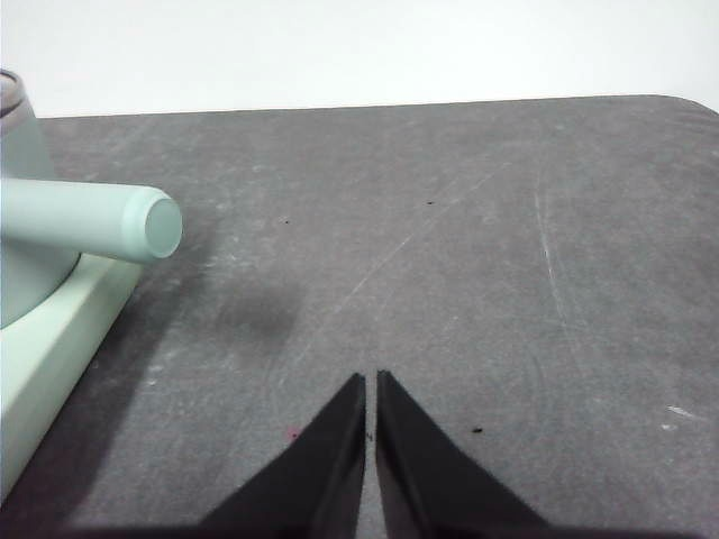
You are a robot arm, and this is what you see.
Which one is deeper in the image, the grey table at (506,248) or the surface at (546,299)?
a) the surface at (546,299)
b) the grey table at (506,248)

b

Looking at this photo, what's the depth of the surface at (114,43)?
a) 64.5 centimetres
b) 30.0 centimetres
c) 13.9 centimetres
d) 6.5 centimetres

a

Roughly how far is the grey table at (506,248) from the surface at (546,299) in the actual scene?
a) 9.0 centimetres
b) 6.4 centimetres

b

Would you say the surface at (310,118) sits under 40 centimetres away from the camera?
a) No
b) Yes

a

